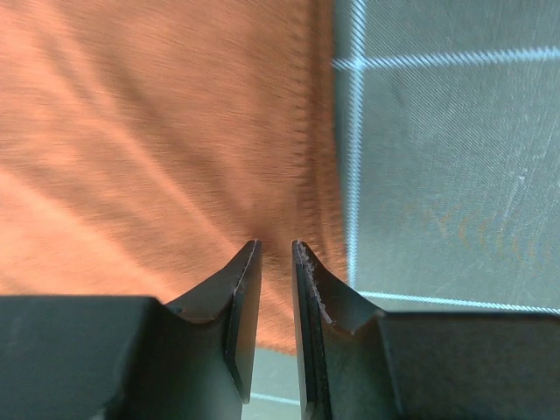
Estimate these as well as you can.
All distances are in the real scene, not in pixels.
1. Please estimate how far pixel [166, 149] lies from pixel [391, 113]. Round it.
around 9 cm
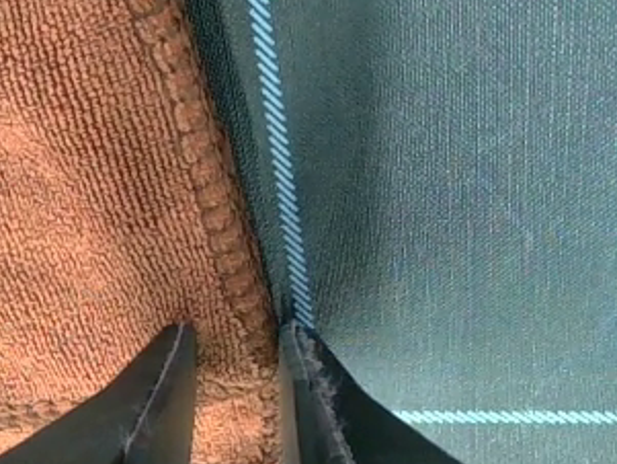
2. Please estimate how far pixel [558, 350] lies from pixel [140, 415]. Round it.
around 8 cm
